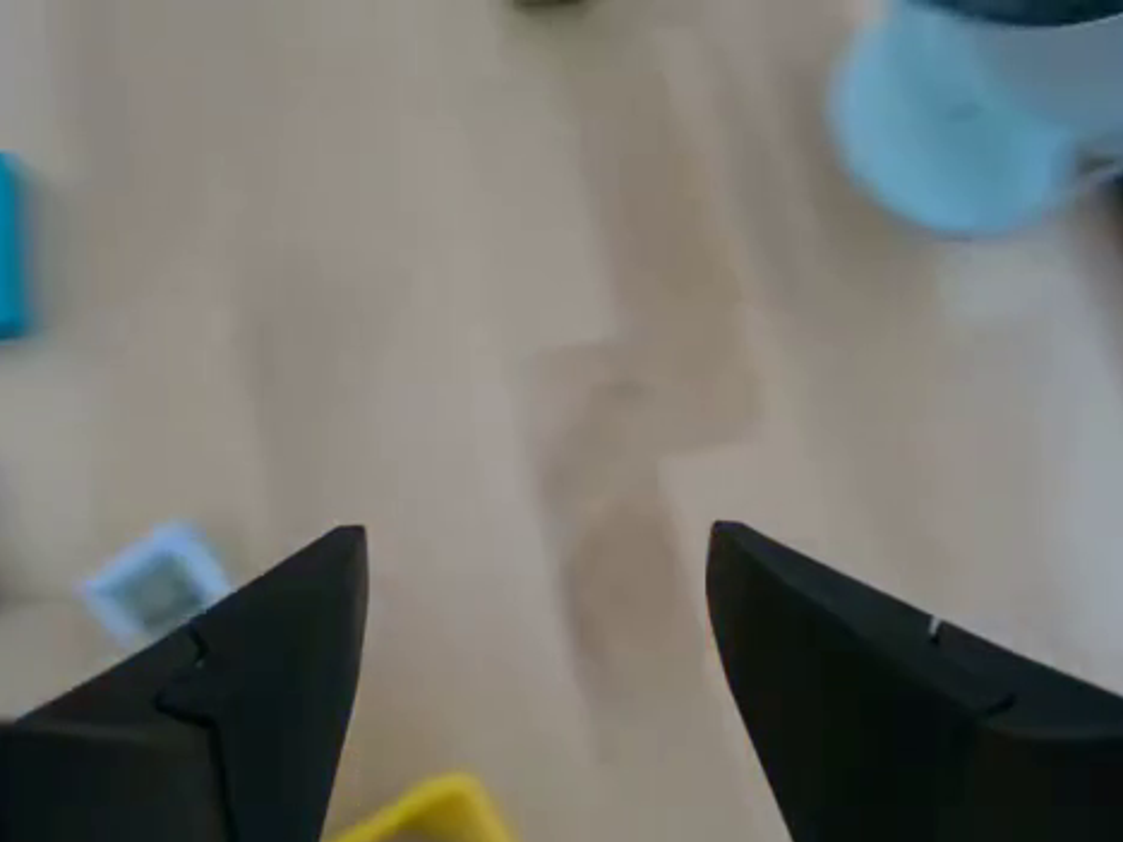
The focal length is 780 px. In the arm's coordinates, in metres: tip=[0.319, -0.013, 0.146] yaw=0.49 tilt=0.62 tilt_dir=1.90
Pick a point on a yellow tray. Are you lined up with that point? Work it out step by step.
Yellow tray: at (445, 812)
Where the gripper would land if lowered straight down: (448, 598)
Error right in the image ~ -0.003 m
Error up in the image ~ -0.059 m
Image right, in the arm's axes = (cos(yaw), sin(yaw)) = (cos(0.49), sin(0.49)) = (0.882, 0.471)
Image up, in the arm's axes = (-sin(yaw), cos(yaw)) = (-0.471, 0.882)
Move = error right * image right + error up * image up = -0.003 * (0.882, 0.471) + (-0.059) * (-0.471, 0.882) = (0.025, -0.053) m
Goal = tip + move = (0.319, -0.013) + (0.025, -0.053) = (0.344, -0.066) m
Distance to move = sqrt(0.025**2 + (-0.053)**2) = 0.059 m
Lined up (within 0.02 m)? 0.059 >= 0.02, so no
